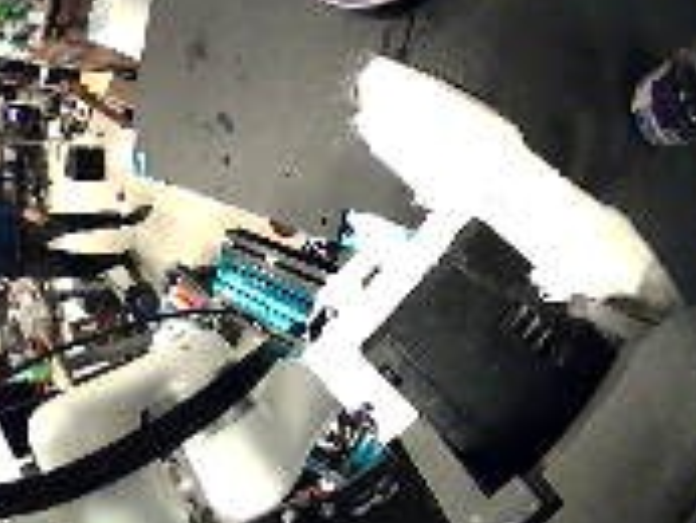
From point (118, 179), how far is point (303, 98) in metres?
2.516

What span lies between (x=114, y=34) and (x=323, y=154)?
1.062m

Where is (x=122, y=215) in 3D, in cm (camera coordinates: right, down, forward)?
(-154.0, -28.2, 174.1)

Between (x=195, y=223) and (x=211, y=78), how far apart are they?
1450 millimetres

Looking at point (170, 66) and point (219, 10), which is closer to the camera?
point (219, 10)

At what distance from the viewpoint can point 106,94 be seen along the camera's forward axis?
1275mm

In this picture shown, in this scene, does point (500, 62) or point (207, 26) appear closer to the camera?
point (500, 62)

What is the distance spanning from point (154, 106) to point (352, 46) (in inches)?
17.70

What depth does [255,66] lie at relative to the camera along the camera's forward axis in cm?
40.0

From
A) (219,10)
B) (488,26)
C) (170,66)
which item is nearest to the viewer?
(488,26)

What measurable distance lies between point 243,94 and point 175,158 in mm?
204

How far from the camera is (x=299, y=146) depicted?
1.319ft

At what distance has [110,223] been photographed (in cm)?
165.5

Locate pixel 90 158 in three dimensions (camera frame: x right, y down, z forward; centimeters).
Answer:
(-231.6, -89.9, 205.1)

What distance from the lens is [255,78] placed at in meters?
0.405

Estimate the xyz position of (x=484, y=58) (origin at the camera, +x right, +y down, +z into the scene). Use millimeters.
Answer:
(166, -206, 295)

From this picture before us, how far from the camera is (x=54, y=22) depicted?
0.595 meters

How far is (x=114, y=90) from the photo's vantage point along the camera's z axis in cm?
129.3

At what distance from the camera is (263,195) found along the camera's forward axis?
439 millimetres

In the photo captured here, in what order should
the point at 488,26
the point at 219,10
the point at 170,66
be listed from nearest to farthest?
the point at 488,26 → the point at 219,10 → the point at 170,66

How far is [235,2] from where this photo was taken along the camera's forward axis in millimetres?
386

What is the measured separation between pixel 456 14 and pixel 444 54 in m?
0.053
